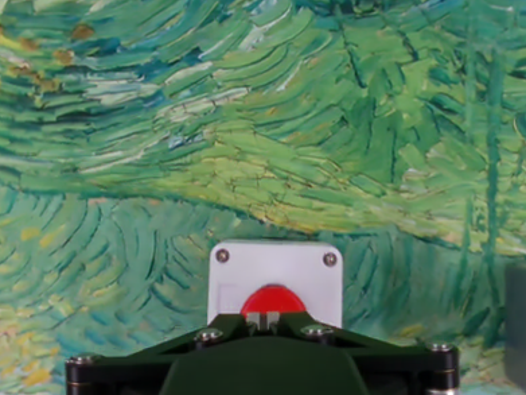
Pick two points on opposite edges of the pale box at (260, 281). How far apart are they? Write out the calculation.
True size ≈ 7.1 cm
Edges: (209, 281), (342, 283)
Size in pixels = √((342 - 209)² + (283 - 281)²) = 133 px
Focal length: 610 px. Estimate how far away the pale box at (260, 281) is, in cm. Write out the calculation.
Distance from the camera = focal length × true size / size in pixels = 610 × 7.1 / 133 = 32.6 cm
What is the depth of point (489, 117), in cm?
39.3
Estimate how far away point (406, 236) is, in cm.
39.1
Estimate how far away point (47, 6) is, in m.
0.405
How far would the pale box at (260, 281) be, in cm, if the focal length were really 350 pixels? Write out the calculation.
Distance from the camera = focal length × true size / size in pixels = 350 × 7.1 / 133 = 18.7 cm
